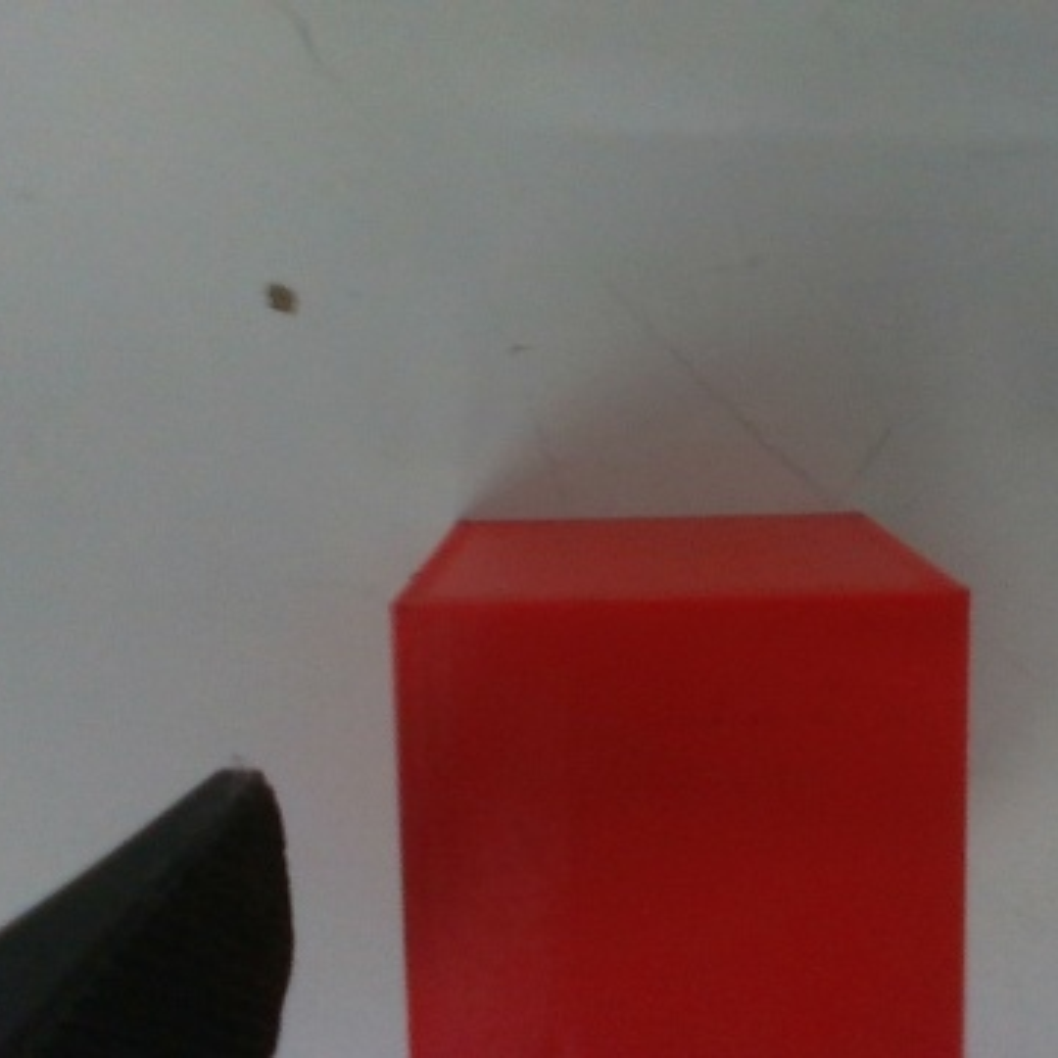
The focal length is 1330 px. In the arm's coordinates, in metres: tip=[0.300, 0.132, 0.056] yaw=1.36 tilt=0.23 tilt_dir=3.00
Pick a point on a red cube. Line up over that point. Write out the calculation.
Red cube: pixel (677, 777)
Spot straight below the gripper: (691, 877)
Error right in the picture ~ -0.001 m
Error up in the picture ~ 0.009 m
Picture right, in the arm's axes = (cos(yaw), sin(yaw)) = (cos(1.36), sin(1.36)) = (0.209, 0.978)
Picture up, in the arm's axes = (-sin(yaw), cos(yaw)) = (-0.978, 0.209)
Move = error right * picture right + error up * picture up = -0.001 * (0.209, 0.978) + 0.009 * (-0.978, 0.209) = (-0.009, 0.001) m
Goal = tip + move = (0.300, 0.132) + (-0.009, 0.001) = (0.291, 0.133) m
Length of the move = sqrt((-0.009)**2 + 0.001**2) = 0.009 m
Lined up before the move (within 0.02 m)? 0.009 < 0.02, so yes
